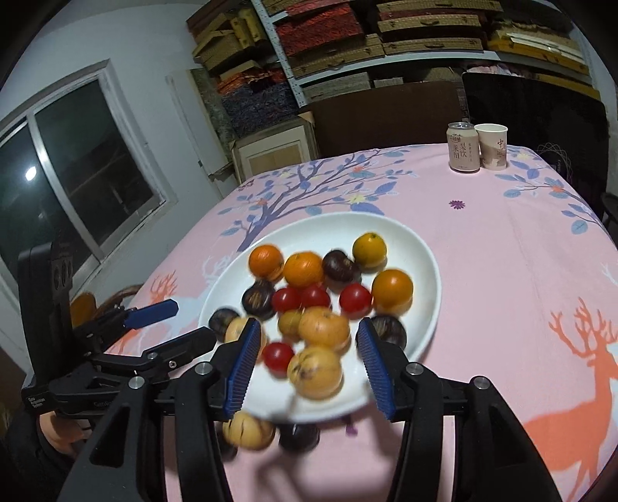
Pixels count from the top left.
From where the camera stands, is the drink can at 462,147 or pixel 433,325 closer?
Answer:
That's pixel 433,325.
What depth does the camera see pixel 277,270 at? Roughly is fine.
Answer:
It's 11 inches away.
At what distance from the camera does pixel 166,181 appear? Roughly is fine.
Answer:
About 48 inches from the camera.
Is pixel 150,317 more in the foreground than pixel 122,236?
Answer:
Yes
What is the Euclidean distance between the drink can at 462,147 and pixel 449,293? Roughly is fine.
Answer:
Roughly 12 inches.
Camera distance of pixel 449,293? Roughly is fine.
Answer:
The camera is 8 inches from pixel 449,293.
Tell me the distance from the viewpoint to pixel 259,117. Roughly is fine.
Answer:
Looks like 55 inches.
